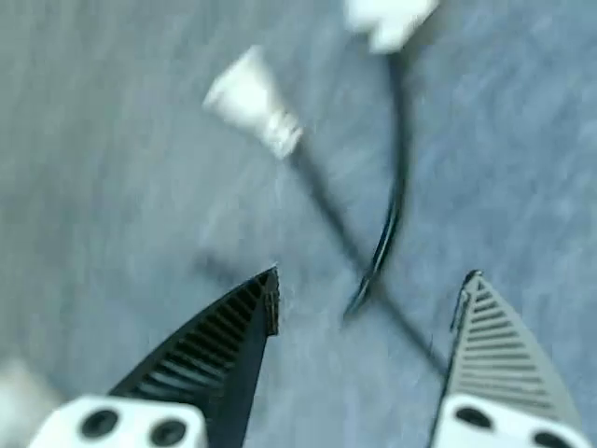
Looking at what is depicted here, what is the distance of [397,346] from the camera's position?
19.8cm

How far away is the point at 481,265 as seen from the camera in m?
0.179

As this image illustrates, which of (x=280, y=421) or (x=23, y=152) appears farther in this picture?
(x=280, y=421)

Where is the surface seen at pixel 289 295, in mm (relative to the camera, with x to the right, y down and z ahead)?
(-4, 33, 196)

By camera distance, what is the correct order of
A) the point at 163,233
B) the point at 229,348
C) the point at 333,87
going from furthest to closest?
the point at 163,233 > the point at 333,87 > the point at 229,348

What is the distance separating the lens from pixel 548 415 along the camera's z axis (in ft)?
0.246

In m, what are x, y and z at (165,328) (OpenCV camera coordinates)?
(-0.066, 0.051, 0.210)

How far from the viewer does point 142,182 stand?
186mm

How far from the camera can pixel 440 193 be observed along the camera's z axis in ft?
0.560

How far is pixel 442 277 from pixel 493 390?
106 millimetres

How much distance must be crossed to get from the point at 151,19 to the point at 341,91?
0.079 meters

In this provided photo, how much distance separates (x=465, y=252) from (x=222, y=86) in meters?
0.121

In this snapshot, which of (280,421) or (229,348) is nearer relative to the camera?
(229,348)

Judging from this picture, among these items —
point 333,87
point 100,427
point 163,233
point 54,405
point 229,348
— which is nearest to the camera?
point 100,427

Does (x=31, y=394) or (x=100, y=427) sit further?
(x=31, y=394)

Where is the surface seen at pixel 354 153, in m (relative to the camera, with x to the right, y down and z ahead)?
(0.023, -0.029, 0.170)

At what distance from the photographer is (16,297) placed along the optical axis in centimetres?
21.7

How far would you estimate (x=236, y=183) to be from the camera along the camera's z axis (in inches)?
7.12

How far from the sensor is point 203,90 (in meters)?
0.170

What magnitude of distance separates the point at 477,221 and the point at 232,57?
0.118m

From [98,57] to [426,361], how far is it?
19.5cm

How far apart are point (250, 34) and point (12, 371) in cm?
22.1

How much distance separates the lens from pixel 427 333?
7.62 inches
